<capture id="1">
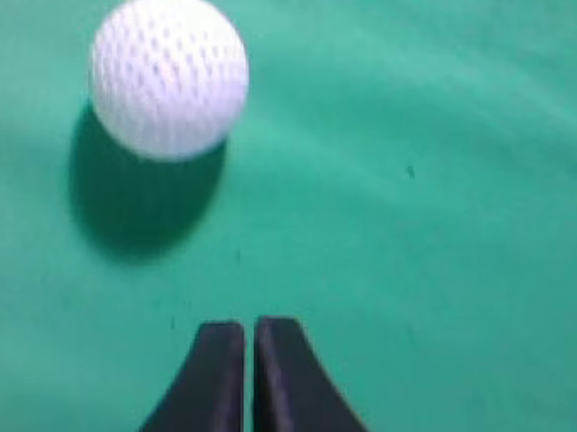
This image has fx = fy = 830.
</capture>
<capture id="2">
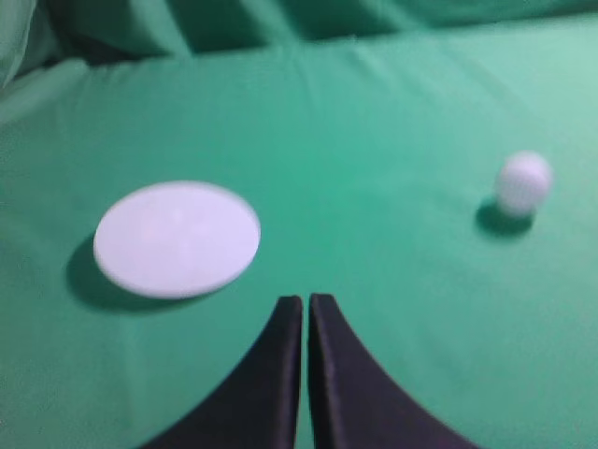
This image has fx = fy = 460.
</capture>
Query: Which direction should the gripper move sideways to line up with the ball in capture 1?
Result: left
